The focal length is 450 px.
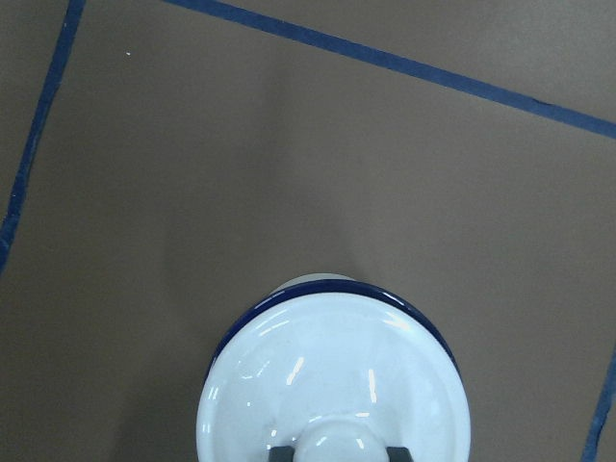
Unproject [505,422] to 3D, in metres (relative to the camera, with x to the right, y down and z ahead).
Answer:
(0.126, 0.121, 0.286)

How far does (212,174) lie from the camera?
0.283 meters

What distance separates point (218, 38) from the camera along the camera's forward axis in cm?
28.3

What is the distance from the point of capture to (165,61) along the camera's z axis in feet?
0.926

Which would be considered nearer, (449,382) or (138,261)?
(449,382)

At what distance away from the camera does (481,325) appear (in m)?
0.285

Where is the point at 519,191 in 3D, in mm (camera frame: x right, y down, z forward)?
(134, -27, 285)

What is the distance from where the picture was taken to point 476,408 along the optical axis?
286 mm

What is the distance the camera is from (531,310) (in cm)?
28.6

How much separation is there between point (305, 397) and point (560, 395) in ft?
0.686

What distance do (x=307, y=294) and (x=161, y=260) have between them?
14.4 cm

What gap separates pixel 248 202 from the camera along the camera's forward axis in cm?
28.3

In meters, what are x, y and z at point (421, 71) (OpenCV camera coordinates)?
(0.071, -0.103, 0.284)

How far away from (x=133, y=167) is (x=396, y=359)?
20.4 centimetres

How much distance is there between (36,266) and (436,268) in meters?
0.253

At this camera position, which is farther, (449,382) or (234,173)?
(234,173)

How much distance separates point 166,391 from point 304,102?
7.95 inches

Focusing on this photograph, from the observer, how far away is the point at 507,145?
0.935 ft

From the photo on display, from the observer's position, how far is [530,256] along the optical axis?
0.937 ft

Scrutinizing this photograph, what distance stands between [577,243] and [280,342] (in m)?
0.221
